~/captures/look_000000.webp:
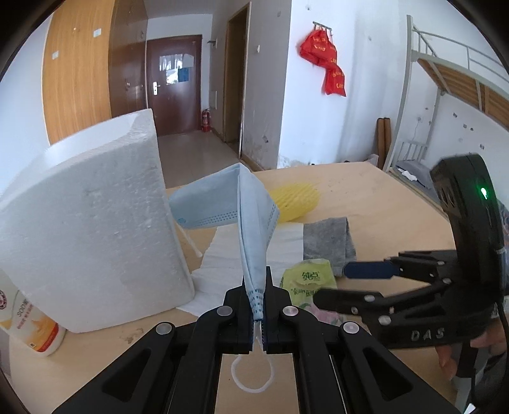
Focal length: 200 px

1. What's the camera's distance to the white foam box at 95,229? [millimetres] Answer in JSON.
{"estimate_mm": 85}
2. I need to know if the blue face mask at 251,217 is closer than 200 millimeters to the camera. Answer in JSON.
{"estimate": true}
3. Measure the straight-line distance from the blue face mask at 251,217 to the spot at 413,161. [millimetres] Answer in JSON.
{"estimate_mm": 1983}
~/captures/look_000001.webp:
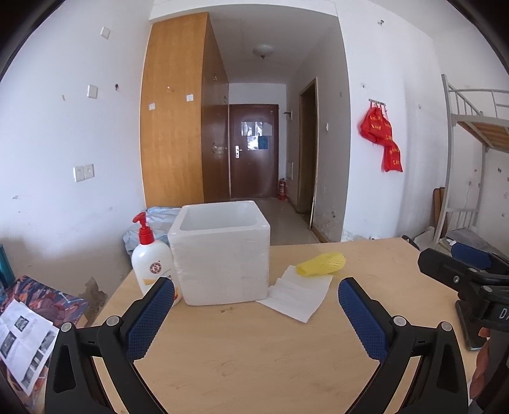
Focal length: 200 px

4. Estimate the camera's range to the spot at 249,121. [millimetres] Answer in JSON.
{"estimate_mm": 3611}
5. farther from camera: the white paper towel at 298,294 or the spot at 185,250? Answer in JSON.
{"estimate": "white paper towel at 298,294"}
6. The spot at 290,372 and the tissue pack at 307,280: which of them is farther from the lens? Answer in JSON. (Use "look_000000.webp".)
{"estimate": "tissue pack at 307,280"}
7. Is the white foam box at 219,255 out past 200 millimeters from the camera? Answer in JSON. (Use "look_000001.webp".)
{"estimate": true}
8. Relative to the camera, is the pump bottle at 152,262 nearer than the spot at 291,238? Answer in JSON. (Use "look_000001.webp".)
{"estimate": true}
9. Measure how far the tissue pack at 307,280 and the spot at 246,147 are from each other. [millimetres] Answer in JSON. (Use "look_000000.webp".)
{"estimate_mm": 2156}
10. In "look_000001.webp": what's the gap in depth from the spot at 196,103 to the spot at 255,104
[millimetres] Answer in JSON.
{"estimate_mm": 2127}
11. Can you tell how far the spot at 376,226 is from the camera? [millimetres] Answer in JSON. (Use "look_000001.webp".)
{"estimate_mm": 1707}
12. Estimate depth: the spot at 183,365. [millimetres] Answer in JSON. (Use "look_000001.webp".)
{"estimate_mm": 221}
